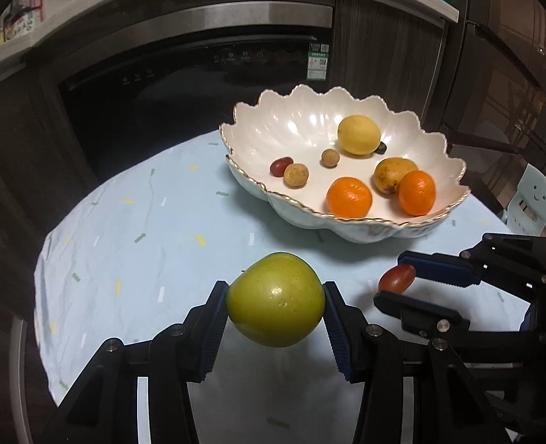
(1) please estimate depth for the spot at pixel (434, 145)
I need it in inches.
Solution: approx. 9.7 inches
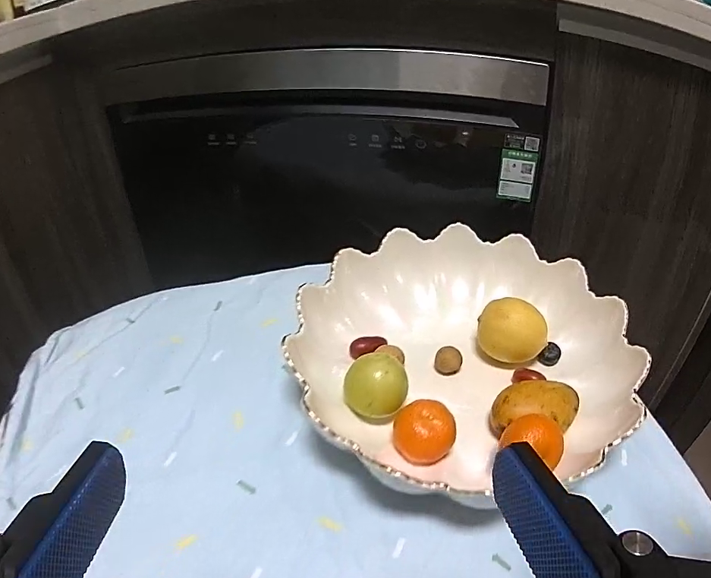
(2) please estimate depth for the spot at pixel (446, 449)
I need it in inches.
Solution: approx. 12.1 inches
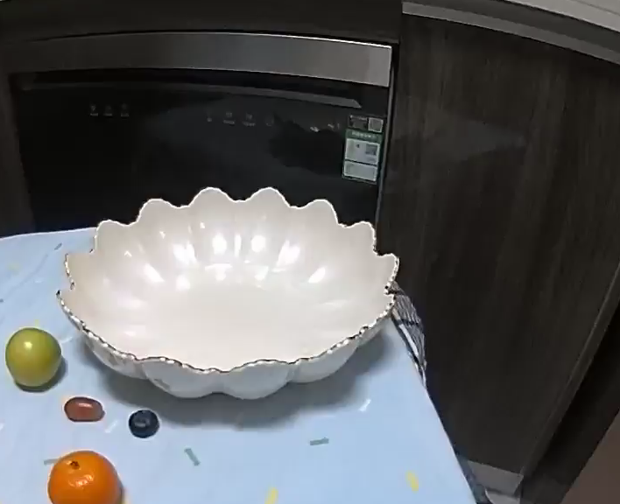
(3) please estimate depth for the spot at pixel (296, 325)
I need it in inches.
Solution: approx. 18.9 inches
